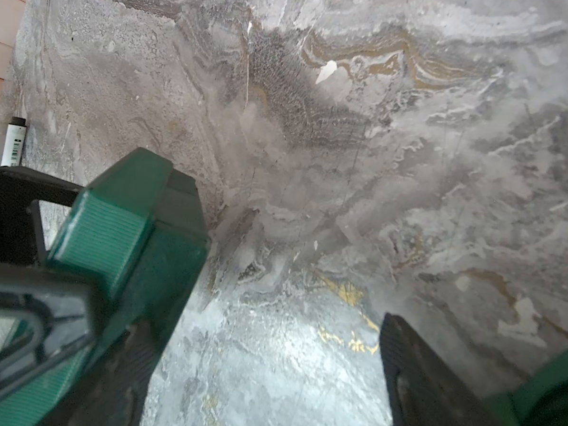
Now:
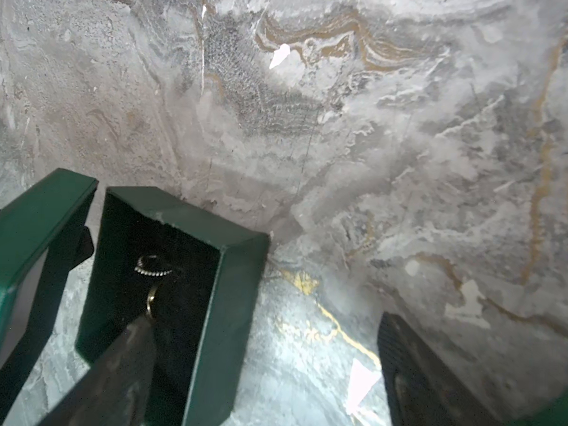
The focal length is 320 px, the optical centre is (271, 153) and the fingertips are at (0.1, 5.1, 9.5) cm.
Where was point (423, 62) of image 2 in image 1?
[474, 82]
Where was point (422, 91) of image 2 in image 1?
[473, 110]
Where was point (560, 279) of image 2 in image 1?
out of view
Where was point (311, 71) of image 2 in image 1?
[358, 87]
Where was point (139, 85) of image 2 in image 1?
[183, 95]
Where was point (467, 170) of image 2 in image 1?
[521, 188]
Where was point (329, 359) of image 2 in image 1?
[374, 370]
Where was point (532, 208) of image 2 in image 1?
out of view
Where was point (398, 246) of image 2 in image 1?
[448, 261]
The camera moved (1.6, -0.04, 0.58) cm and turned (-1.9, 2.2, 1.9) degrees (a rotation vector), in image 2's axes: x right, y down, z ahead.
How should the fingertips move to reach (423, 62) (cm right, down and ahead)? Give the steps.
Same point in image 1: (474, 82)
Lens distortion: small
With the camera's turn undone = (474, 82) rotated by (1.9, -2.2, -1.9) degrees = (456, 66)
Parallax in x = 456 - 423 = 33 px
Pixels from centre = 456 - 271 = 185 px
Depth = (focal length * move right - pixels from centre * move ahead) / parallax = (320 * 1.6 - 185 * 0.58) / 33 = (512 - 107.3) / 33 = 404.7 / 33 = 12.3 cm
Right of the camera ≈ 5.9 cm
Down from the camera ≈ -3.3 cm
Offset = (right, down, depth) - fingertips = (5.9, -3.3, 12.3) - (0.1, 5.1, 9.5) = (5.8, -8.4, 2.8) cm
If I closed now, would that point be between the fingertips? no
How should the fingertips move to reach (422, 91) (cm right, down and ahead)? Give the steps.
Same point in image 1: (473, 110)
Lens distortion: small
With the camera's turn undone = (473, 110) rotated by (1.9, -2.2, -1.9) degrees = (456, 94)
Parallax in x = 456 - 422 = 34 px
Pixels from centre = 456 - 271 = 185 px
Depth = (focal length * move right - pixels from centre * move ahead) / parallax = (320 * 1.6 - 185 * 0.58) / 34 = (512 - 107.3) / 34 = 404.7 / 34 = 11.9 cm
Right of the camera = (x - centre x) * depth / focal length = (422 - 271) * 11.9 / 320 = 5.6 cm
Down from the camera = (y - centre y) * depth / focal length = (91 - 153) * 11.9 / 320 = -2.3 cm
Offset = (right, down, depth) - fingertips = (5.6, -2.3, 11.9) - (0.1, 5.1, 9.5) = (5.5, -7.4, 2.4) cm
If I closed now, would that point be between the fingertips? no
